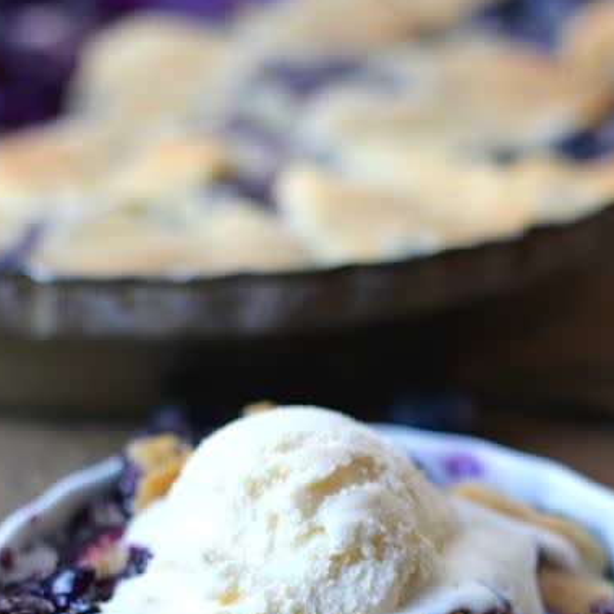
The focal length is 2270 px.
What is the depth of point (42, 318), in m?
0.446
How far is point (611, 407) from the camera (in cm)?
52.1
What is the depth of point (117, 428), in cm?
50.1
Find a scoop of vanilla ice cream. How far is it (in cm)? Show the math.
Pixel: (298, 530)
Edge pixels: (133, 540), (454, 517)
Size in pixels = sqrt((454 - 133)^2 + (540 - 517)^2) = 322 px
Physical size ≈ 5.2 cm
Distance from the camera = focal length * physical size / size in pixels = 2270 * 5.2 / 322 = 36.7 cm
